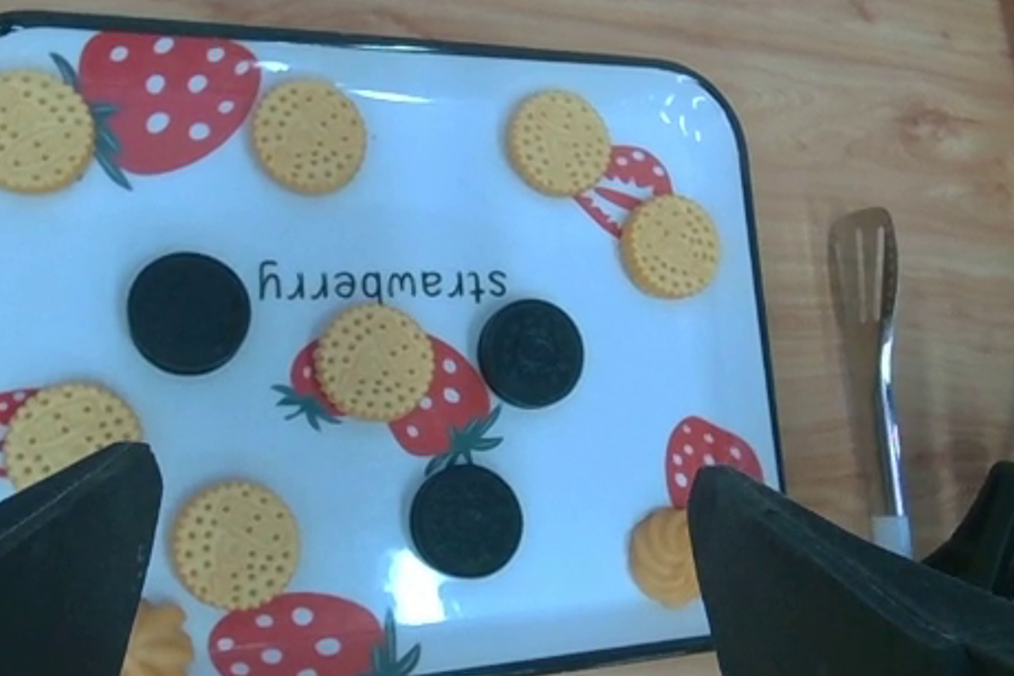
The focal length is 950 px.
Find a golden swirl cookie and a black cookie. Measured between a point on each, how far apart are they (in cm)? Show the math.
Golden swirl cookie: at (658, 538), depth ≈ 40.9 cm
Black cookie: at (185, 307), depth ≈ 36.6 cm
Gap across the image ≈ 21.6 cm
Depth gap = 40.9 - 36.6 = 4.3 cm
Straight-line distance = √(gap across the image² + depth gap²) = √(21.6² + 4.3²) = 22.0 cm
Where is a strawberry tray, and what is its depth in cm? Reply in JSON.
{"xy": [438, 241], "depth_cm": 40.8}
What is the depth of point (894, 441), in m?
0.463
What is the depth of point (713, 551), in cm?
13.5
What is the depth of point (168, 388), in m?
0.365
